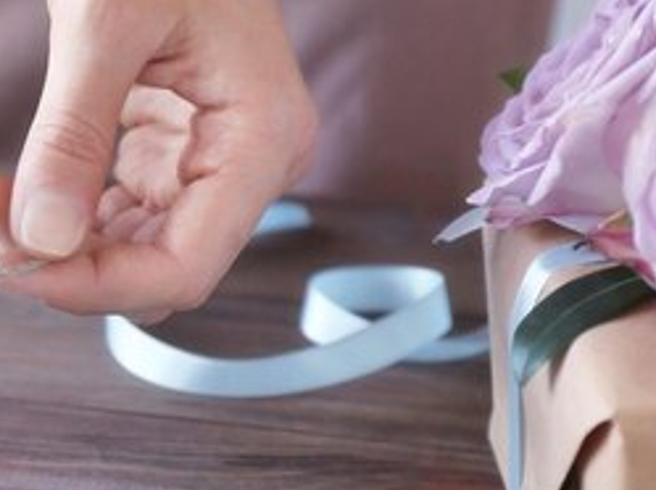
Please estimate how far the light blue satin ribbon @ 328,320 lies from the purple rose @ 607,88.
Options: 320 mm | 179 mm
179 mm
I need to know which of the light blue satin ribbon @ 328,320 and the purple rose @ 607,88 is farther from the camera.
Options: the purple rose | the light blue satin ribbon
the light blue satin ribbon
